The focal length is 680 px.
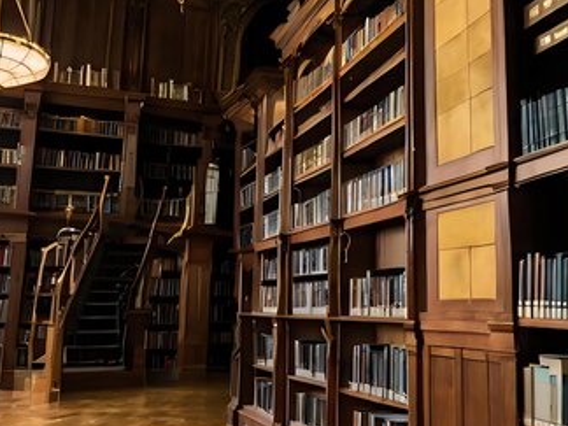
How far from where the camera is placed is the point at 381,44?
4.13 metres

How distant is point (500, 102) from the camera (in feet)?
9.35

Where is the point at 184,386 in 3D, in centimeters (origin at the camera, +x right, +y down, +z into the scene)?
(-122, 214, 878)

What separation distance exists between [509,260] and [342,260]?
188cm

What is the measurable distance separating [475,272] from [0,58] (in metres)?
6.03

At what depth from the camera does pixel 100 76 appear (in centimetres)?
1012

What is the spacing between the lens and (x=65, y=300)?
8.41m

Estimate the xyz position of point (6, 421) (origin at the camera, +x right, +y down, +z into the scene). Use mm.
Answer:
(-2371, 1771, 6160)

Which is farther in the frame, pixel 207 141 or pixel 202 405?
pixel 207 141

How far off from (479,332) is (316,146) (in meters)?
2.83

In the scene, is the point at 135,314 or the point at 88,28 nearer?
the point at 135,314

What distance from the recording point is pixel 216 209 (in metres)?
10.6

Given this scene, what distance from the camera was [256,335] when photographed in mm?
6265

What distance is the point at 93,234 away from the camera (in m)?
9.09

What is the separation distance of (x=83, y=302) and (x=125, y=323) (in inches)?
25.4

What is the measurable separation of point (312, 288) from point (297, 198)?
949 mm

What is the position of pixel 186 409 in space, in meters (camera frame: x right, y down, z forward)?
(-0.95, 1.92, 6.96)

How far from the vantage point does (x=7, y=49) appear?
7.28 m

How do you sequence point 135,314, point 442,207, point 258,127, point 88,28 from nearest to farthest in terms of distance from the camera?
point 442,207 → point 258,127 → point 135,314 → point 88,28

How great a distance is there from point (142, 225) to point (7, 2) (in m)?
3.84

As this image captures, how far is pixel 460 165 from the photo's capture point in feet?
10.4

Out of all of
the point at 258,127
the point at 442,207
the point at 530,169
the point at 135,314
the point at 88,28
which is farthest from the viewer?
the point at 88,28

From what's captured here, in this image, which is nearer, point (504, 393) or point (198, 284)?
point (504, 393)
